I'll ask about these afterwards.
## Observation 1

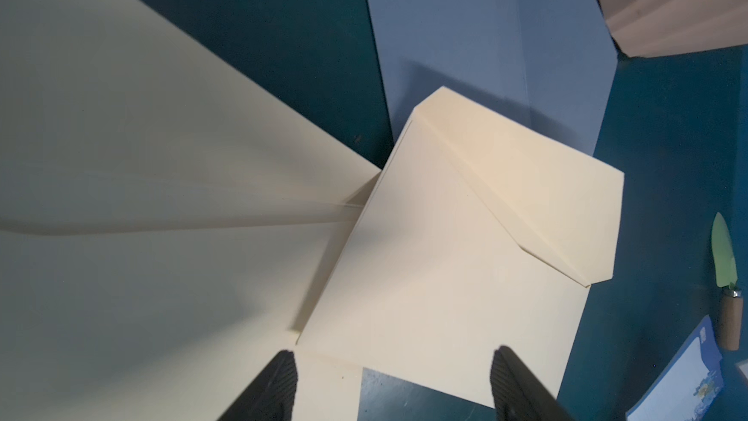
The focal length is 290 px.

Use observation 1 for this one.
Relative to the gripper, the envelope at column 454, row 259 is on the right.
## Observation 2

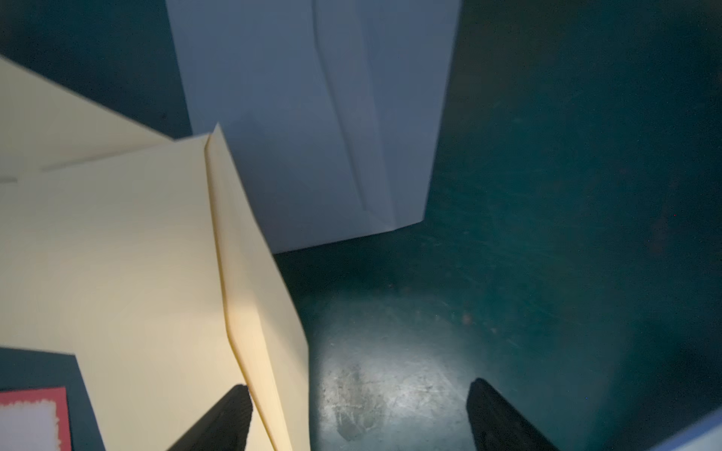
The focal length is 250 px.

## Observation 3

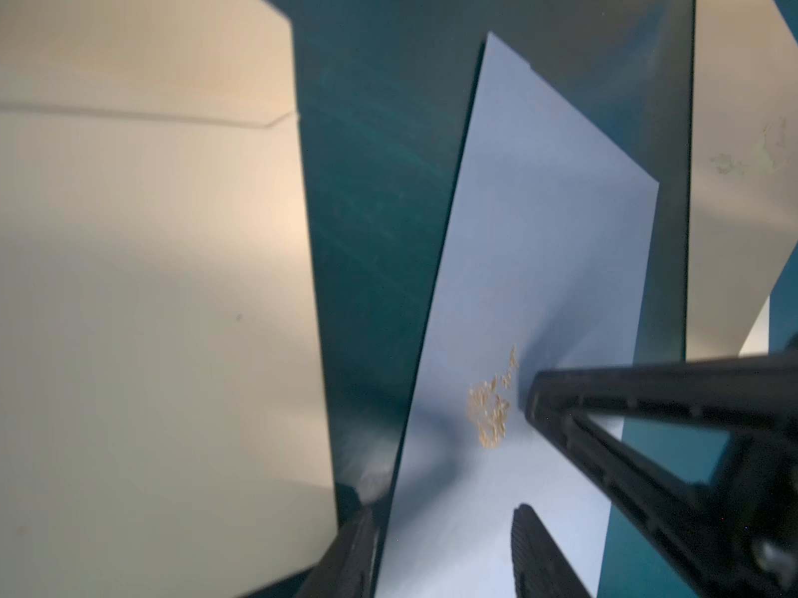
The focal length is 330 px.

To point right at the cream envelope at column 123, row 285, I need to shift 65 millimetres to the left and 63 millimetres up.
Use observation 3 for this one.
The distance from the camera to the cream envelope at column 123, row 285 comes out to 68 millimetres.
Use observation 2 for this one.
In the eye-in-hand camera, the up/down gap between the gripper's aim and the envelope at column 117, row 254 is 14 millimetres up.
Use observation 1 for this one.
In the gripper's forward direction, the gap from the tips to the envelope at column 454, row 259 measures 62 millimetres.
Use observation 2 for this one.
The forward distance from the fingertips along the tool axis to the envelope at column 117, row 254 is 70 millimetres.
